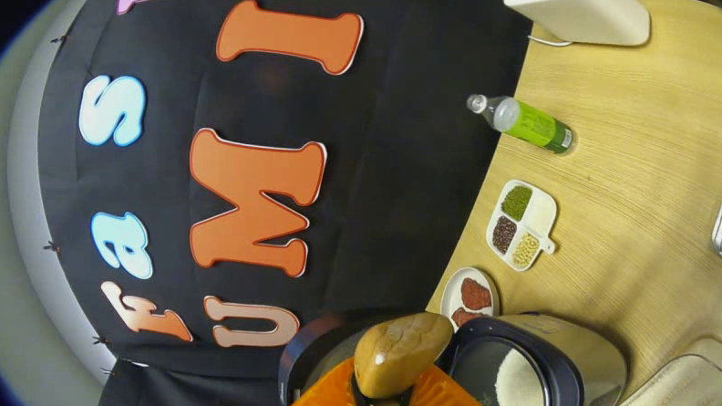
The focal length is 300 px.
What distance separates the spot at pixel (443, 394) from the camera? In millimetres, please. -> 87 millimetres
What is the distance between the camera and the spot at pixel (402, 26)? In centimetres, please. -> 52.1 centimetres
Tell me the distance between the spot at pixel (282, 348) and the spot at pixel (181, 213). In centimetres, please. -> 64.8 centimetres
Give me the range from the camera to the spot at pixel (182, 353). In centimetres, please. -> 82.2 centimetres
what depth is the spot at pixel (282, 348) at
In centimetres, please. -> 89.5 centimetres
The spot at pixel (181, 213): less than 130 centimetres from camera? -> yes
